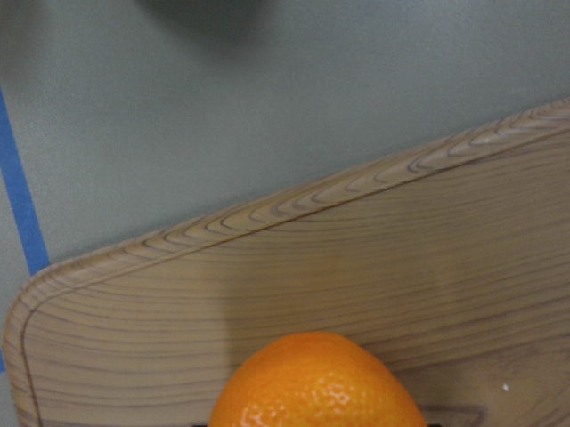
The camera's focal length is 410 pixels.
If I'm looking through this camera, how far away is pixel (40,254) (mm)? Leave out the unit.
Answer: 189
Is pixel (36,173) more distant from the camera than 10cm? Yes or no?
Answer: Yes
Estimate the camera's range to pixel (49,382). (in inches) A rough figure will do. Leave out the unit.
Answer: 7
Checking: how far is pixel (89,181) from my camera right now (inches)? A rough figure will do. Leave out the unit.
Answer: 8
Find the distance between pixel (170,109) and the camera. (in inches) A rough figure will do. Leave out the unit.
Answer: 8
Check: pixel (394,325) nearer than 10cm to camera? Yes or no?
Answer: No
